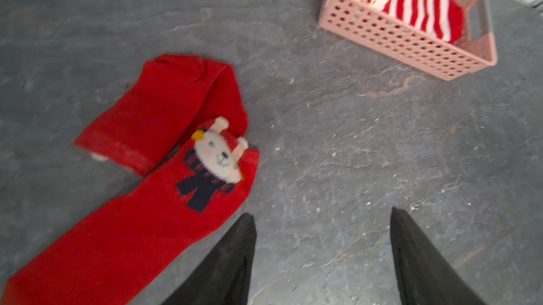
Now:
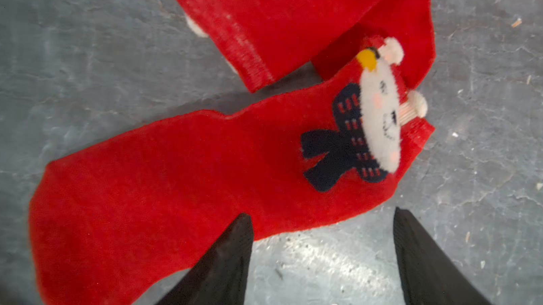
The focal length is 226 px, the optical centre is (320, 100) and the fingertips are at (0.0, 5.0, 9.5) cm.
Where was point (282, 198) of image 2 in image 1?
[178, 226]
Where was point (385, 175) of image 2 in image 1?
[233, 185]
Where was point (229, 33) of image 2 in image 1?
[121, 152]
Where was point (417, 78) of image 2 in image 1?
[243, 129]
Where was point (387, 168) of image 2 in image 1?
[232, 181]
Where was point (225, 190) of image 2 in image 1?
[141, 239]
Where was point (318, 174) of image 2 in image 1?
[195, 201]
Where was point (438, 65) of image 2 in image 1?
[255, 118]
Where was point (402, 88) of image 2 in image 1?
[232, 139]
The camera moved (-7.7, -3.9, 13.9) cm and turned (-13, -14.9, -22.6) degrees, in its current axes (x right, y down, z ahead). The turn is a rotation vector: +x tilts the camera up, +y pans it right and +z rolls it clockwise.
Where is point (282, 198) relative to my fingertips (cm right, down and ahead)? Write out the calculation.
In image 1: (178, 226)
Lens distortion: small
With the camera's turn undone = (178, 226) rotated by (13, 14.9, 22.6) degrees = (234, 115)
Shift in y = 115 - 198 = -83 px
Pixels from centre = 115 - 100 = 15 px
Depth = (focal length * move down - pixels from centre * move ahead) / shift = (226 * (-3.9) - 15 * 13.9) / (-83) = (-881.4 - 208.5) / (-83) = -1089.9 / (-83) = 13.1 cm
Right of the camera ≈ -2.2 cm
Down from the camera ≈ 5.3 cm
From the fingertips = (right, down, depth) - fingertips = (-2.2, 5.3, 13.1) - (0.0, 5.0, 9.5) = (-2.2, 0.3, 3.6) cm
Between the fingers? no
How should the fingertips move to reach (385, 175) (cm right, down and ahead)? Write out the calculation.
In image 1: (233, 185)
Lens distortion: small
With the camera's turn undone = (233, 185) rotated by (13, 14.9, 22.6) degrees = (283, 103)
Shift in x = 283 - 385 = -102 px
Pixels from centre = 283 - 320 = -37 px
Depth = (focal length * move right - pixels from centre * move ahead) / shift = (226 * (-7.7) - (-37) * 13.9) / (-102) = (-1740.2 - (-514.3)) / (-102) = -1225.9 / (-102) = 12.0 cm
Right of the camera ≈ 3.5 cm
Down from the camera ≈ 3.8 cm
From the fingertips = (right, down, depth) - fingertips = (3.5, 3.8, 12.0) - (0.0, 5.0, 9.5) = (3.5, -1.2, 2.5) cm
Between the fingers? no
